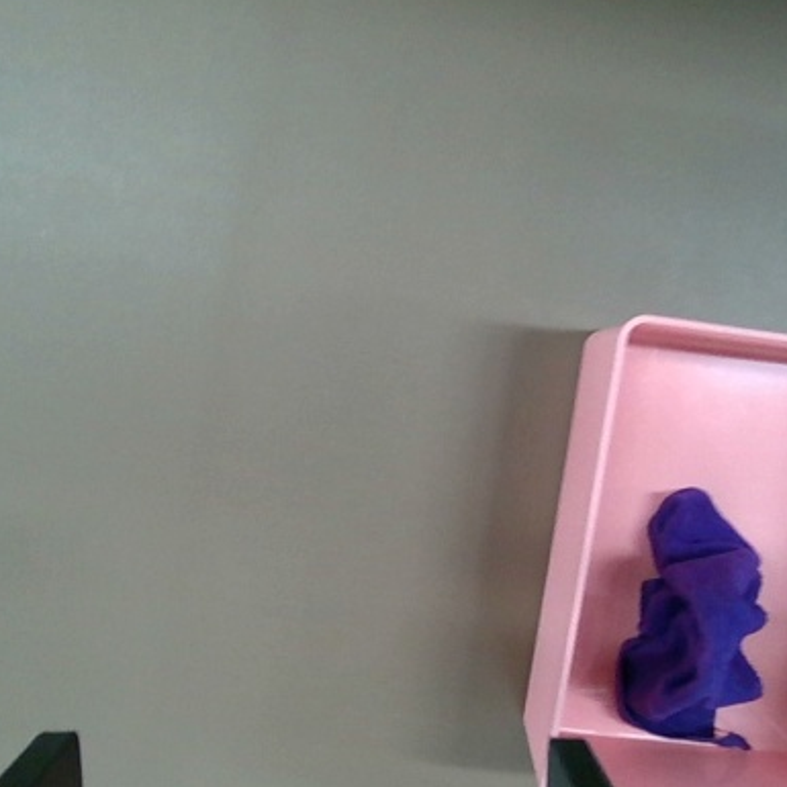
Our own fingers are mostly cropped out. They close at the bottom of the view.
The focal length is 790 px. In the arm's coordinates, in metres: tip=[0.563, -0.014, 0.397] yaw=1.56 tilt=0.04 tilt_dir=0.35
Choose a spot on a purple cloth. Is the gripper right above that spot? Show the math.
Purple cloth: at (685, 667)
Spot straight below the gripper: (345, 463)
Gap right in the picture ≈ 0.220 m
Gap up in the picture ≈ -0.125 m
Picture right, in the arm's axes = (cos(yaw), sin(yaw)) = (cos(1.56), sin(1.56)) = (0.011, 1.000)
Picture up, in the arm's axes = (-sin(yaw), cos(yaw)) = (-1.000, 0.011)
Move = gap right × picture right + gap up × picture up = 0.220 × (0.011, 1.000) + (-0.125) × (-1.000, 0.011) = (0.127, 0.219) m
Goal = tip + move = (0.563, -0.014) + (0.127, 0.219) = (0.690, 0.205) m
Length of the move = √(0.127² + 0.219²) = 0.253 m
Lined up (within 0.02 m)? 0.253 ≥ 0.02, so no
